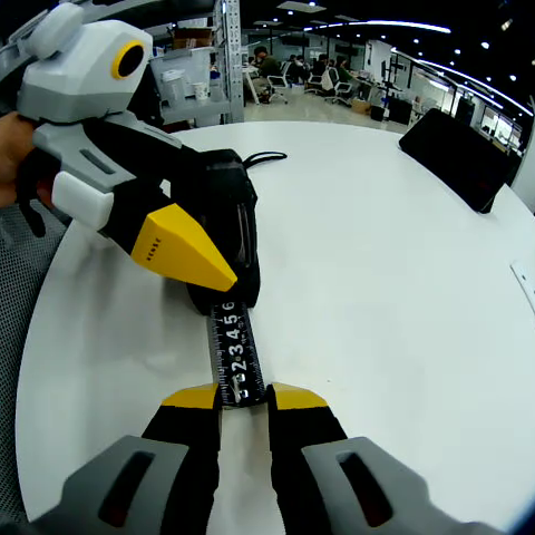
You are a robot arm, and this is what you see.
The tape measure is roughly 2.3 cm across.
